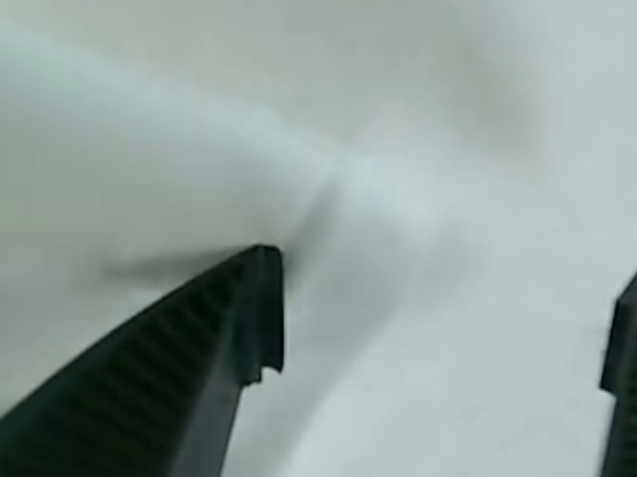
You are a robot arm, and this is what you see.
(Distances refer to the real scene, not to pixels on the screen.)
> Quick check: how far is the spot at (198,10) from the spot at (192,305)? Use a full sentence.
A straight line from the spot at (198,10) to the spot at (192,305) would be 5.1 cm long.
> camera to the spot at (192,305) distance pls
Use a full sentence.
From where the picture was taken, the spot at (192,305) is about 11.9 cm away.
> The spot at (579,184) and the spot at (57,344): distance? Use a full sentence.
Measured point to point, the spot at (579,184) and the spot at (57,344) are 9.4 cm apart.
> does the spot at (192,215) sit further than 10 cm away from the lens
Yes
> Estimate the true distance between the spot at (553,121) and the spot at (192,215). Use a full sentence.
The direct distance between the spot at (553,121) and the spot at (192,215) works out to 6.4 cm.
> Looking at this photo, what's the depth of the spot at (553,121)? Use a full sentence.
The depth of the spot at (553,121) is 14.6 cm.
